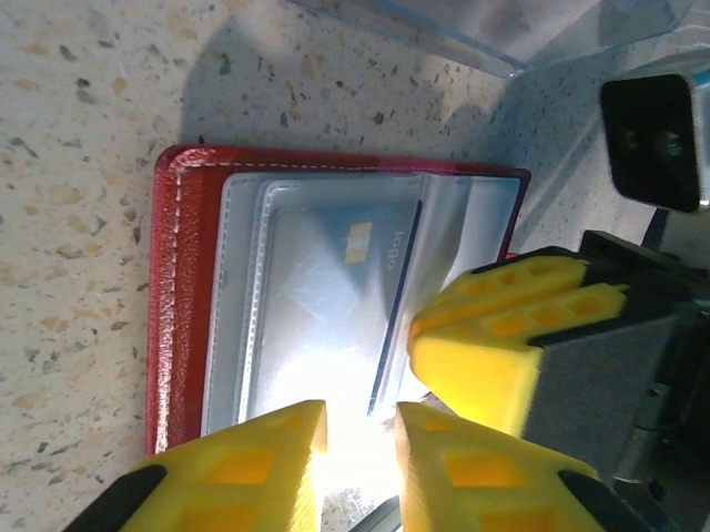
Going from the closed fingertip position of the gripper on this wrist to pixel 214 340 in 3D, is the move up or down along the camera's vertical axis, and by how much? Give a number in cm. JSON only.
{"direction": "up", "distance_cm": 1.9}

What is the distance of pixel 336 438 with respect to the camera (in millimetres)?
146

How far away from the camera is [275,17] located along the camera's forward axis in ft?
0.269

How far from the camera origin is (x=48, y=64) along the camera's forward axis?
6.0cm

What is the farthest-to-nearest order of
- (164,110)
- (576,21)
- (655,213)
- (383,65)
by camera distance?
1. (655,213)
2. (576,21)
3. (383,65)
4. (164,110)

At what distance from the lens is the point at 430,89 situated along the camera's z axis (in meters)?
0.124

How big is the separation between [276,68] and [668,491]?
0.160m

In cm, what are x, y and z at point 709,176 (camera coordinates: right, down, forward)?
(10.2, -2.5, 12.3)

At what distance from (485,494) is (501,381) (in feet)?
0.214

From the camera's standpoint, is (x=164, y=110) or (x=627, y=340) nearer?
(x=164, y=110)

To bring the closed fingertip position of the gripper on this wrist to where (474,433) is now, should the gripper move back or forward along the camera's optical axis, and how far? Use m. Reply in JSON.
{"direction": "back", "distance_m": 0.020}

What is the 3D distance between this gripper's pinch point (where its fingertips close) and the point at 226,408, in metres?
0.031

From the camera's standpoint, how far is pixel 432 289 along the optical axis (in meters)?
0.152

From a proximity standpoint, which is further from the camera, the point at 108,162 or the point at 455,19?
the point at 455,19

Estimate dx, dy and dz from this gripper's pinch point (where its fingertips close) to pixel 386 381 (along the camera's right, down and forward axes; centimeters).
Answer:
(1.0, 0.7, 6.0)

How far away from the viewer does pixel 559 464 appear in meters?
0.063

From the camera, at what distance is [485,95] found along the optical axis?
0.480ft

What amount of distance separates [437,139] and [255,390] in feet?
0.301

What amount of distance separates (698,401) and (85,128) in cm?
16.7

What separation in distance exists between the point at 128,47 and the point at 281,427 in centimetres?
6.8

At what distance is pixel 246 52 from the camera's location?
0.265 feet

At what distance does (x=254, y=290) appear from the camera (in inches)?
3.58

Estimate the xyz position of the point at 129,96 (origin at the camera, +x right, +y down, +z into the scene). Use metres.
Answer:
(-0.037, -0.027, 0.069)

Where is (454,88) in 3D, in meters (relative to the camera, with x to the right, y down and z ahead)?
(0.030, -0.054, 0.132)

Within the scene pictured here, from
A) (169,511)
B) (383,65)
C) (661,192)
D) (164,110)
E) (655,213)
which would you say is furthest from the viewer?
(655,213)

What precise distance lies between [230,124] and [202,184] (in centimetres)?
1.6

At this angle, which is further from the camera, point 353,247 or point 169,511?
point 353,247
